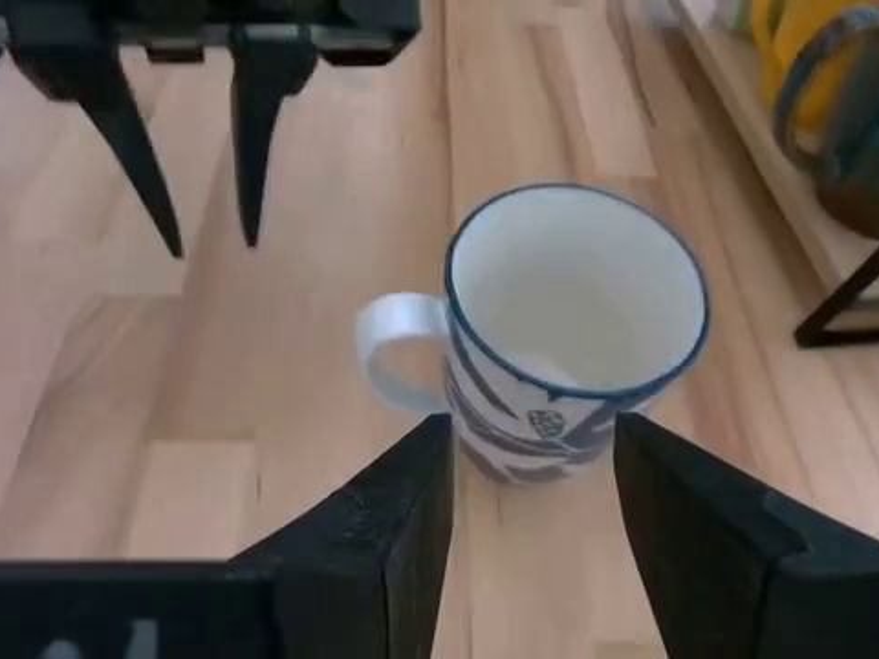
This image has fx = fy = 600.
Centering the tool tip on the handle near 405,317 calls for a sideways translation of 0.04 m left.
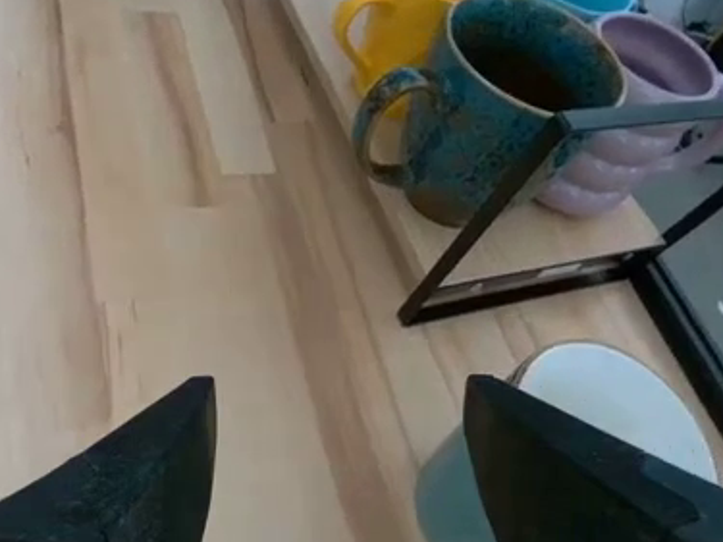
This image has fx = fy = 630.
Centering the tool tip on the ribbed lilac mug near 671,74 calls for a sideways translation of 0.22 m right.
